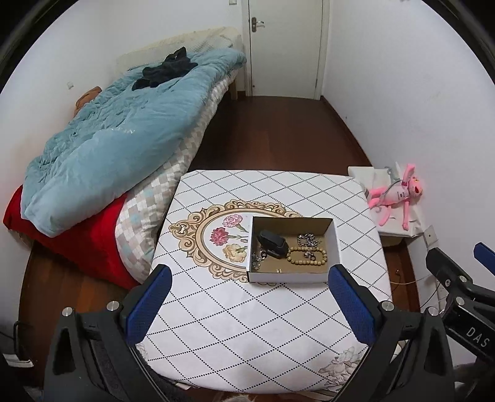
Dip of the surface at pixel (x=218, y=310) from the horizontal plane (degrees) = 0°
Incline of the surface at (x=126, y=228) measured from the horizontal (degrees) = 32°
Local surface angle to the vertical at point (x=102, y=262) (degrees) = 18°
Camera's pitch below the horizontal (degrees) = 51°
